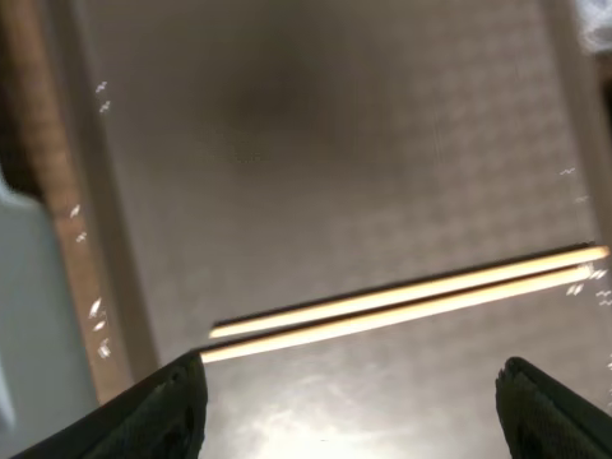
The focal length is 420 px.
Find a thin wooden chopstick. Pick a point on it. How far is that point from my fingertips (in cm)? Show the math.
Where the fingertips would meet: at (349, 376), depth ≈ 9.5 cm
Thin wooden chopstick: at (406, 293), depth ≈ 24.3 cm
Forward = object depth − fingertip depth = 24.3 − 9.5 = 14.8 cm
Right of the fingertips ≈ 3.1 cm
Down from the fingertips ≈ 0.4 cm
Straight-line distance = √(forward² + right² + down²) = √(14.8² + 3.1² + 0.4²) = 15.1 cm
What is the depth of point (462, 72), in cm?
25.4
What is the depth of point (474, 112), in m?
0.254
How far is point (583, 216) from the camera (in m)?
0.264
